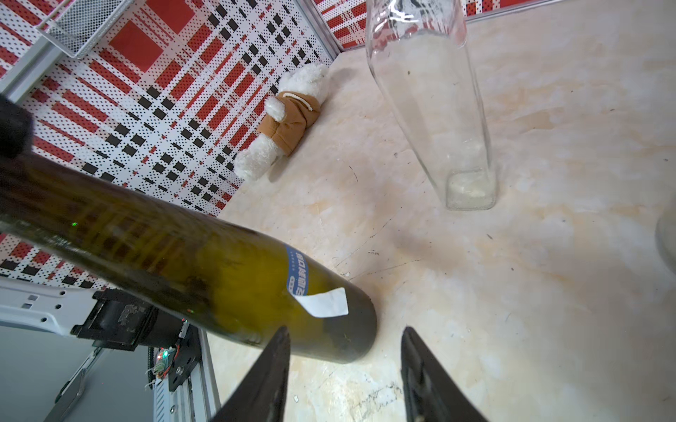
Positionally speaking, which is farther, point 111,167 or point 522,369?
point 111,167

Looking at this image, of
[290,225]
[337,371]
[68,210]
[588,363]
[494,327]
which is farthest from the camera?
[290,225]

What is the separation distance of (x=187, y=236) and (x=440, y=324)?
224 mm

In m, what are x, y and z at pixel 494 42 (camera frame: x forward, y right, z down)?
(0.367, 0.240, -0.239)

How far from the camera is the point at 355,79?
585 millimetres

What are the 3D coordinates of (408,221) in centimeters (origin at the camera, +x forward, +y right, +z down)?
(30.3, 8.8, 1.6)

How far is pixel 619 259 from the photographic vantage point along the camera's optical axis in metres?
0.180

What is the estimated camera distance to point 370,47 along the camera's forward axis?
0.161 meters

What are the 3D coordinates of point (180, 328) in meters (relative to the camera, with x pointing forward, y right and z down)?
(0.458, -0.310, 0.219)

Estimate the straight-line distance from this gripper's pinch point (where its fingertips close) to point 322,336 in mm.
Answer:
107

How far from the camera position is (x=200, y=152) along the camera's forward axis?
0.677 m

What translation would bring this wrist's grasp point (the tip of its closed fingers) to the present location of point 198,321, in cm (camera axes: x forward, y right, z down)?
(4.0, -8.2, 1.0)

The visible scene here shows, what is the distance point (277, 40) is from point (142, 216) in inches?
29.47

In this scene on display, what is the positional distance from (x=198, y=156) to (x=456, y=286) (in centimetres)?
71.3

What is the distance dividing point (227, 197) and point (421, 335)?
699mm

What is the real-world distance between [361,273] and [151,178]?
64.0 centimetres

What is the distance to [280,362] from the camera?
8.2 centimetres

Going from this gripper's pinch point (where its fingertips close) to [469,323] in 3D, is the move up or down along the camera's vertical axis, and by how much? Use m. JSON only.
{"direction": "down", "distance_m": 0.048}

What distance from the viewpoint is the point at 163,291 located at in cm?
12.2

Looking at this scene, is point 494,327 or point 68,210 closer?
point 68,210

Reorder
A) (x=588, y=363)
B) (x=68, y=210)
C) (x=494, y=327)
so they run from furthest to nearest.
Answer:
(x=494, y=327), (x=588, y=363), (x=68, y=210)

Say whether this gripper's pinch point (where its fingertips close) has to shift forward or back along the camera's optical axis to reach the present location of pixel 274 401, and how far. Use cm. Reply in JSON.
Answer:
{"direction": "back", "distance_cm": 1.8}

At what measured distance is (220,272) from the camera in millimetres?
136

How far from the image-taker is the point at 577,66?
272 millimetres

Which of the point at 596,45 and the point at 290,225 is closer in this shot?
the point at 596,45

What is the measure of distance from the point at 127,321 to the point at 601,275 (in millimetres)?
591

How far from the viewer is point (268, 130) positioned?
530 mm
